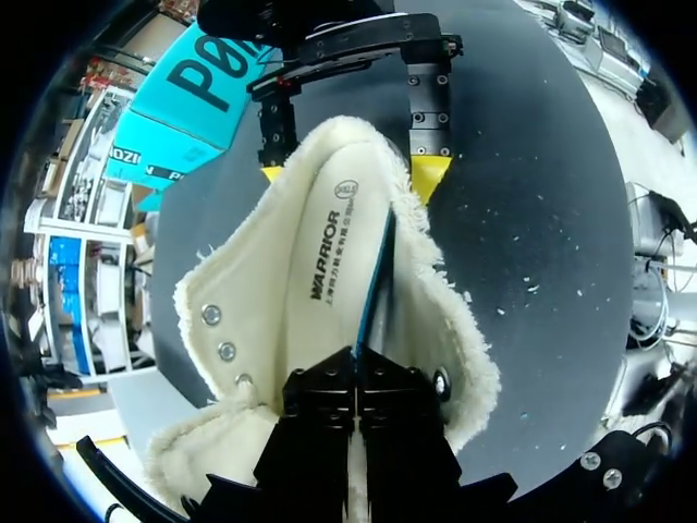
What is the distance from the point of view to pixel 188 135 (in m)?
0.180

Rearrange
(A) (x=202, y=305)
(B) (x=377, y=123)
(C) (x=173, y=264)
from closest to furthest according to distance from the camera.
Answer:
(A) (x=202, y=305)
(B) (x=377, y=123)
(C) (x=173, y=264)

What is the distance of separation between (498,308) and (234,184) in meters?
0.254

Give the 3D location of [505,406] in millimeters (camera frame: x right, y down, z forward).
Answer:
(101, 93, 107)

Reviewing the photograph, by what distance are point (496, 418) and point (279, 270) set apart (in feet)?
0.555

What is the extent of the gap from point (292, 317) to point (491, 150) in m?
0.163

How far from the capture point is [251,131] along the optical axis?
20.7 centimetres

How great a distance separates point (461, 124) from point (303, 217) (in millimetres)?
127

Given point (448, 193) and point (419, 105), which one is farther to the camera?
point (448, 193)

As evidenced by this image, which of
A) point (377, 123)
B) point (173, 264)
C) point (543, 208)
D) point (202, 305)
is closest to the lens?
point (202, 305)

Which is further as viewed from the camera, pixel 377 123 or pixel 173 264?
pixel 173 264

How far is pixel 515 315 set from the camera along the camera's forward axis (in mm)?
112

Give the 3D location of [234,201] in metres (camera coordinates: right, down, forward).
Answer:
(-0.121, -0.067, 0.203)

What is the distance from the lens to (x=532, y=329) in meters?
0.107

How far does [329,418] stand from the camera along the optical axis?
6.3 centimetres

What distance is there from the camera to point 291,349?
11.9 centimetres

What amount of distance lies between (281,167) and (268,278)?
0.072m

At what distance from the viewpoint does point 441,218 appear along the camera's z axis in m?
0.131

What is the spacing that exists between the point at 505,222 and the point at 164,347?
0.459 metres

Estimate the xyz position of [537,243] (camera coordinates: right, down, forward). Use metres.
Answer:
(0.112, -0.015, 0.108)

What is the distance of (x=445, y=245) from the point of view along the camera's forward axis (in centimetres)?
13.0

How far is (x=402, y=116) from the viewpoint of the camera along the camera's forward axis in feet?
0.468

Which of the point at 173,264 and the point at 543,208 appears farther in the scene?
the point at 173,264
